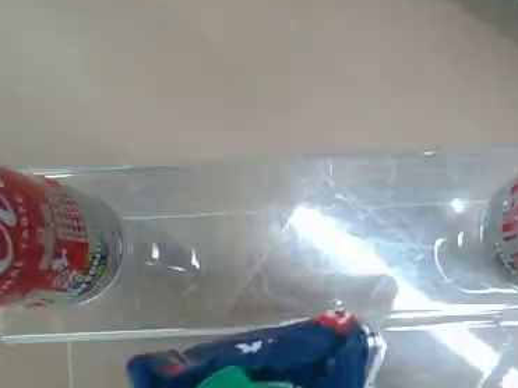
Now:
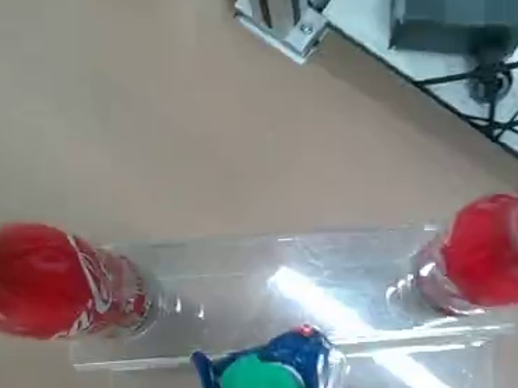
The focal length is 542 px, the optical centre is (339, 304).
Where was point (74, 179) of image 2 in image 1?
[35, 84]
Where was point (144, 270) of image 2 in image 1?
[97, 205]
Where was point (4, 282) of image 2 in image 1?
out of view
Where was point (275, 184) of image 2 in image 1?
[293, 97]
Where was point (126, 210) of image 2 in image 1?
[101, 126]
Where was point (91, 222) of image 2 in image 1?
[57, 142]
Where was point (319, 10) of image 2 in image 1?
out of view
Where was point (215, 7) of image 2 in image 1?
out of view
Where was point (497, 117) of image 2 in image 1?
out of view
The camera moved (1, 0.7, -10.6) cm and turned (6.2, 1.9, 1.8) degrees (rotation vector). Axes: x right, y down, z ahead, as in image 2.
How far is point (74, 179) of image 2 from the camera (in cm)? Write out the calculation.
Match in image 1: (35, 84)
Lens distortion: small
With the camera's turn undone = (35, 84) rotated by (-6.2, -1.9, -1.8) degrees = (17, 156)
Shift in x = 17 - 74 = -57 px
Pixels from centre = 17 - 339 = -322 px
Depth = (focal length * move right - pixels from centre * move ahead) / shift = (542 * 1 - (-322) * (-10.6)) / (-57) = (542 - 3413.2) / (-57) = -2871.2 / (-57) = 50.4 cm
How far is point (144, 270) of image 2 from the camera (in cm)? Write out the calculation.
Match in image 1: (97, 205)
Lens distortion: small
With the camera's turn undone = (97, 205) rotated by (-6.2, -1.9, -1.8) degrees = (76, 272)
Shift in x = 76 - 144 = -68 px
Pixels from centre = 76 - 339 = -263 px
Depth = (focal length * move right - pixels from centre * move ahead) / shift = (542 * 1 - (-263) * (-10.6)) / (-68) = (542 - 2787.8) / (-68) = -2245.8 / (-68) = 33.0 cm
